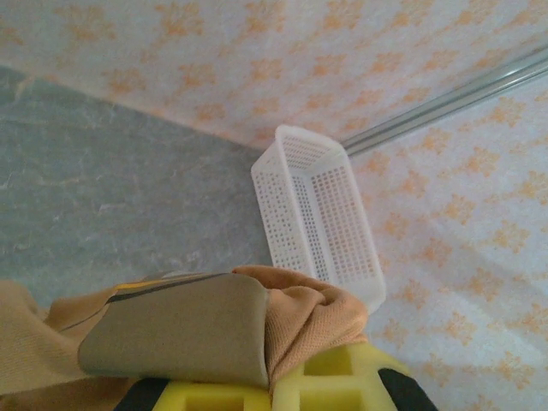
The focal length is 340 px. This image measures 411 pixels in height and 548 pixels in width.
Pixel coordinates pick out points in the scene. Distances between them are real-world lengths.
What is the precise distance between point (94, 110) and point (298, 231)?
330 millimetres

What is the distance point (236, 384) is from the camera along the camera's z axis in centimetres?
6.4

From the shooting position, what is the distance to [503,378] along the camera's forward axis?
57.3 cm

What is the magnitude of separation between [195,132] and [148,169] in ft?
0.41

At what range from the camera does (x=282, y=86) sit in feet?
1.70

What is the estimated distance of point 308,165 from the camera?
0.76 meters

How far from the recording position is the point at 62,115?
1.305 ft

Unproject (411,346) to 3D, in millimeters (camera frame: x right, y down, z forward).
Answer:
(284, 281, 670)

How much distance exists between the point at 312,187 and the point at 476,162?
326 mm

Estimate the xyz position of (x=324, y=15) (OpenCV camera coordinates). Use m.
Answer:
(0.066, -0.227, 0.398)

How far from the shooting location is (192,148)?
0.54 meters

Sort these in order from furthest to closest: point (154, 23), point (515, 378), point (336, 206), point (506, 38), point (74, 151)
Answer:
point (336, 206) → point (515, 378) → point (506, 38) → point (74, 151) → point (154, 23)

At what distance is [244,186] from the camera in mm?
614

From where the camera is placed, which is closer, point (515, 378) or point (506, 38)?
point (506, 38)

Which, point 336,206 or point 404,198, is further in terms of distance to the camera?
point 336,206

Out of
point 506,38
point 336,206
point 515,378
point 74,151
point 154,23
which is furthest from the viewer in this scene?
point 336,206

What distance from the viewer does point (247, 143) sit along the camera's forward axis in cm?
65.9

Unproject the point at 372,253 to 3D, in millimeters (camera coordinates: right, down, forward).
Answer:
(217, 98, 709)

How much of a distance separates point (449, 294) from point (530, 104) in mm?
363

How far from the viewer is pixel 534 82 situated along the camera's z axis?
0.57 m

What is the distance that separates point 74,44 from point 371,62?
0.40 m

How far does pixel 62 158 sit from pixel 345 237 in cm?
55.0

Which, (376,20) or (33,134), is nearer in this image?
(33,134)
